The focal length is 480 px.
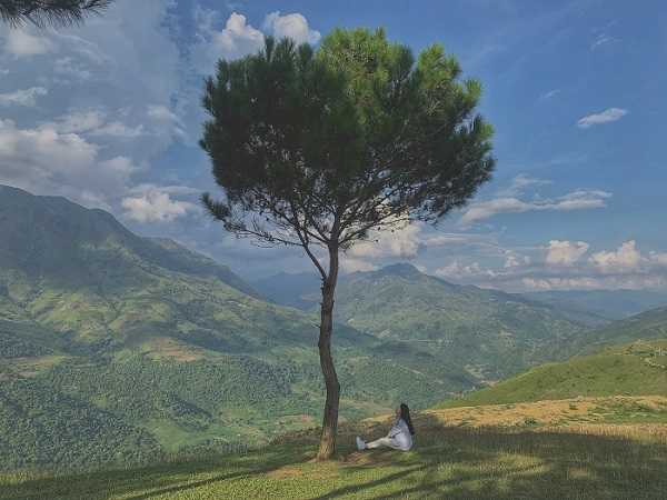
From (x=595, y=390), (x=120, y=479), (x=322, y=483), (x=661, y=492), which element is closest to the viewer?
(x=661, y=492)

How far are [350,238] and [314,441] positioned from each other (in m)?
11.9

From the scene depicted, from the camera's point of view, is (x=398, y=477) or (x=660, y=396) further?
(x=660, y=396)

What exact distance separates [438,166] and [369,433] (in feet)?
52.2

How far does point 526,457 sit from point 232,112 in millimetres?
15245

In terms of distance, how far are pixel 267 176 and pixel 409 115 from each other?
5810 millimetres

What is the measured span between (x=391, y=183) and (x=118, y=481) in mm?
14616

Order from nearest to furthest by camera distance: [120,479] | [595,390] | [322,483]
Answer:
[322,483], [120,479], [595,390]

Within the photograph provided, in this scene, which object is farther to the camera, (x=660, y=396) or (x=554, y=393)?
(x=554, y=393)

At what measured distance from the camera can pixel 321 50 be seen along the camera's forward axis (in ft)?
61.2

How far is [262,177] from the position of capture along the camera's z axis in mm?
18781

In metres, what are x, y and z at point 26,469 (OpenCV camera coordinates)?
(-11.71, 8.37, 18.44)

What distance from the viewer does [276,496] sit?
13.0 m

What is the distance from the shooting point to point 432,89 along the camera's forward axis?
1855cm

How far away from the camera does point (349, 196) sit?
1873 centimetres

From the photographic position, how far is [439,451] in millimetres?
17094

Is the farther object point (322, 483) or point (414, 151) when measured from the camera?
point (414, 151)

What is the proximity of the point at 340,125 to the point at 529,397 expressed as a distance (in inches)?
2983

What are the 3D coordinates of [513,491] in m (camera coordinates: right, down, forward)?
(4.34, 5.85, 11.71)

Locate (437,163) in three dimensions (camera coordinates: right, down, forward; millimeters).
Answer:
(4272, -3541, 19891)

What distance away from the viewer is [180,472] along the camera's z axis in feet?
57.0

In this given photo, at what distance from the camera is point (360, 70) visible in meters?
17.9

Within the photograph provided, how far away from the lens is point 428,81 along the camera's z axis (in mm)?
18312
